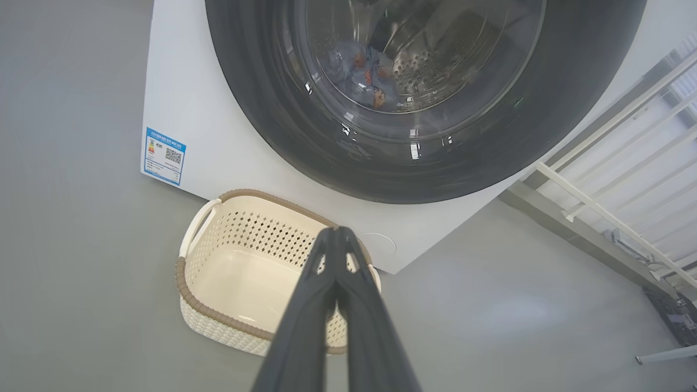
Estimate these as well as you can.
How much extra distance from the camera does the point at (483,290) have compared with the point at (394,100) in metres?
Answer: Around 0.384m deeper.
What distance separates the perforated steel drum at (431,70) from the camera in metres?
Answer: Somewhere near 0.428m.
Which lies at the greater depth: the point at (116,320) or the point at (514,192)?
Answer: The point at (514,192), it's more distant.
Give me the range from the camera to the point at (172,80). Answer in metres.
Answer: The camera is 0.383m from the point at (172,80).
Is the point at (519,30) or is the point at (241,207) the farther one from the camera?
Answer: The point at (241,207) is more distant.
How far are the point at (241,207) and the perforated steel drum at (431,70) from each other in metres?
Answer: Straight line: 0.378m.
